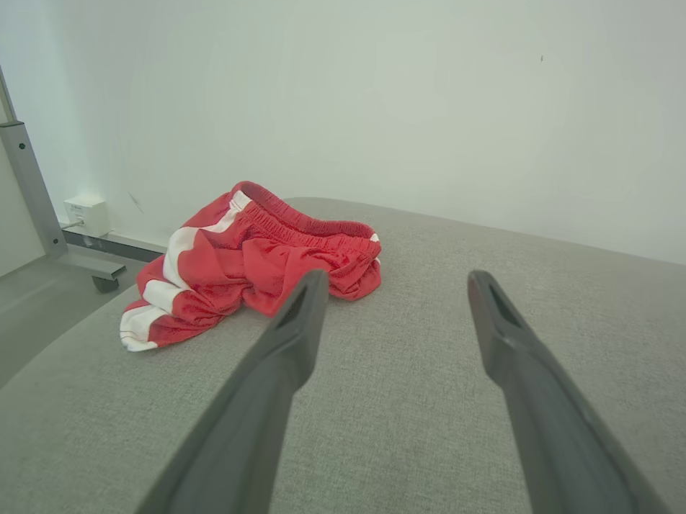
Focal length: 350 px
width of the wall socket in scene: 9.2 centimeters
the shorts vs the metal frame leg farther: the metal frame leg
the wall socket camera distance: 83.6 centimeters
